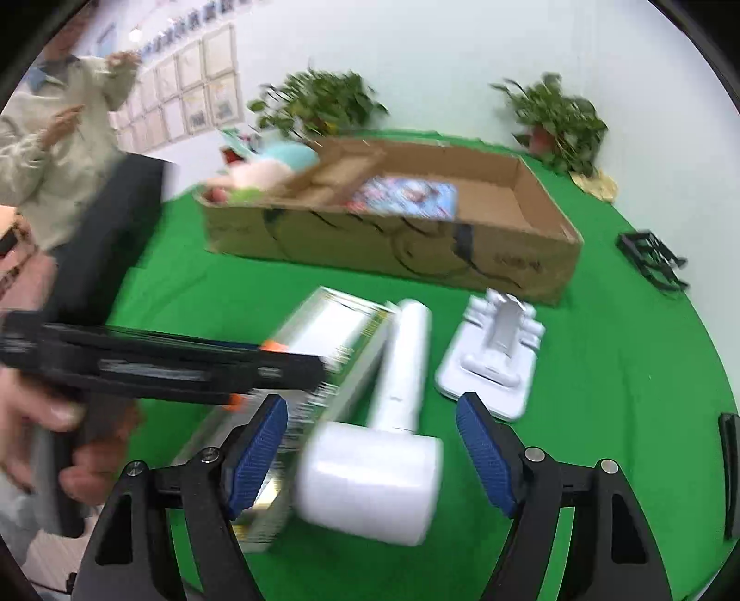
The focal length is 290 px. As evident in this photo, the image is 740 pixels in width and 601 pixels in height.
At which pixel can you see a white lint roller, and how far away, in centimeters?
(393, 416), 15.4 centimeters

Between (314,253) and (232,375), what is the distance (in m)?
0.221

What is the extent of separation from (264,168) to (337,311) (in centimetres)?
25.2

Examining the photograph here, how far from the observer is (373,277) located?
305 millimetres

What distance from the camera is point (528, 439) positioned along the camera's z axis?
0.584ft

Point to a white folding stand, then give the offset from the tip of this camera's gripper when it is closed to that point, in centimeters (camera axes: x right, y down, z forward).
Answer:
(490, 356), offset (9.0, -0.9, 7.4)

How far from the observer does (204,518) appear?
0.153ft

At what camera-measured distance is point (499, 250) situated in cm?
24.1

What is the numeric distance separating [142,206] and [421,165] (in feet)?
1.758

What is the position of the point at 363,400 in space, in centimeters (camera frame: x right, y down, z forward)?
(-0.6, 5.9, 20.5)

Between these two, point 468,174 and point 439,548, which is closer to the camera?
point 439,548

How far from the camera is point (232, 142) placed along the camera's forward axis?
623 mm

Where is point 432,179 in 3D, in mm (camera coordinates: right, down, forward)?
(121, -283, 509)

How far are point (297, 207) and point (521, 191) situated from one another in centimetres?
39.5

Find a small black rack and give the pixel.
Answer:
[652,258]

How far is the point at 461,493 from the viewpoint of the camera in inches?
6.16

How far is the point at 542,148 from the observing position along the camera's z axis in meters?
0.787

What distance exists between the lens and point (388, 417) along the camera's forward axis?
15.4cm

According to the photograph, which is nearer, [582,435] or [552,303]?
[582,435]

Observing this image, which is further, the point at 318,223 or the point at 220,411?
the point at 318,223
